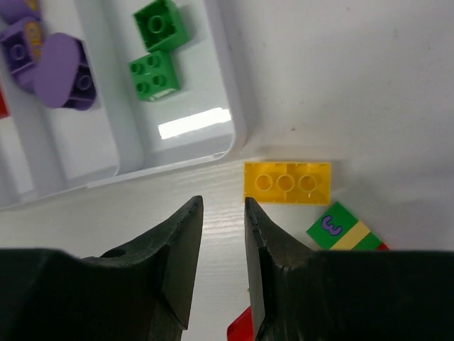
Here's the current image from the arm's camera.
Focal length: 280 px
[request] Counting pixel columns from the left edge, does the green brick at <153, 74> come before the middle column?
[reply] Yes.
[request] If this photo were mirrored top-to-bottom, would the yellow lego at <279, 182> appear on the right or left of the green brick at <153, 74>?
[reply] Right.
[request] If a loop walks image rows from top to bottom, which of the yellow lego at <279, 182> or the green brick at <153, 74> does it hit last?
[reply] The yellow lego.
